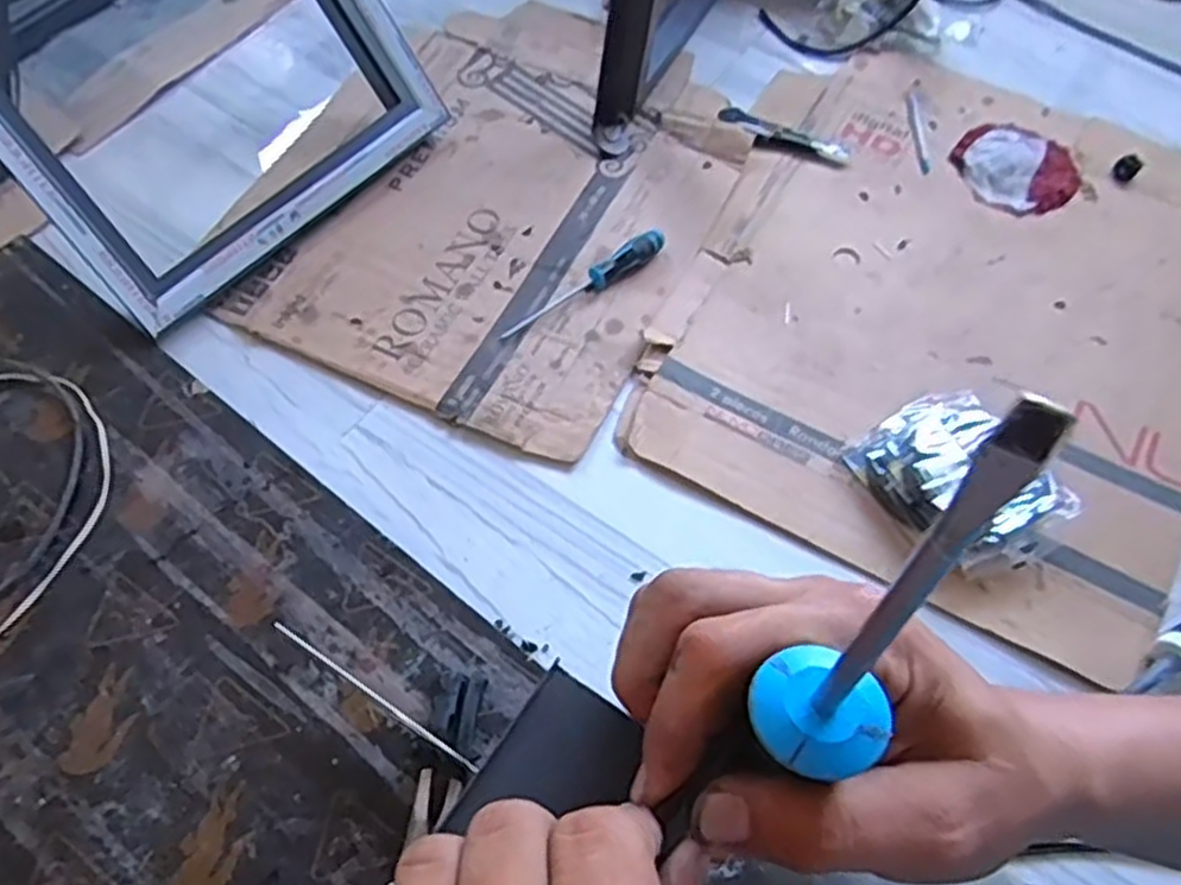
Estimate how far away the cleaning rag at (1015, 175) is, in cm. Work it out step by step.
Opposite edges: (955, 145), (1075, 194)
Real size across the line of sight ≈ 17.7 cm
Size in the image = sqrt((1075 - 955)^2 + (194 - 145)^2) = 130 px
Focal length ≈ 860 px
Depth = focal length * real size / size in the image = 860 * 17.7 / 130 = 117.1 cm
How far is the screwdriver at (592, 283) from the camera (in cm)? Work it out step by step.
Opposite edges: (502, 341), (658, 230)
Real size across the line of sight ≈ 23.9 cm
Size in the image = sqrt((658 - 502)^2 + (341 - 230)^2) = 191 px
Depth = focal length * real size / size in the image = 860 * 23.9 / 191 = 107.6 cm
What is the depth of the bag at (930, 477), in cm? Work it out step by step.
Opposite edges: (892, 412), (1036, 561)
Real size across the line of sight ≈ 22.6 cm
Size in the image = sqrt((1036 - 892)^2 + (561 - 412)^2) = 207 px
Depth = focal length * real size / size in the image = 860 * 22.6 / 207 = 93.9 cm
